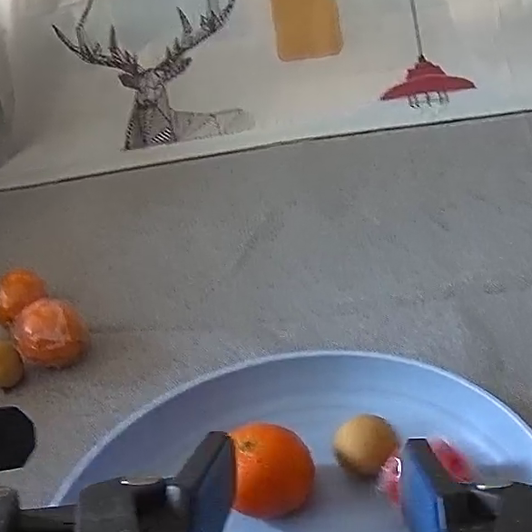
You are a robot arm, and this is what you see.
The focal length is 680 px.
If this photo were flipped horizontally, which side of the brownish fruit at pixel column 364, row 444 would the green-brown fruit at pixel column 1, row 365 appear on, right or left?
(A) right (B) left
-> A
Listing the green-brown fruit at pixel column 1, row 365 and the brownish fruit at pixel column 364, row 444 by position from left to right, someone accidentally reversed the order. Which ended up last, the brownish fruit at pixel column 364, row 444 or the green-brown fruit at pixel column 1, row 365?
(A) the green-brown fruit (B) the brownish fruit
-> A
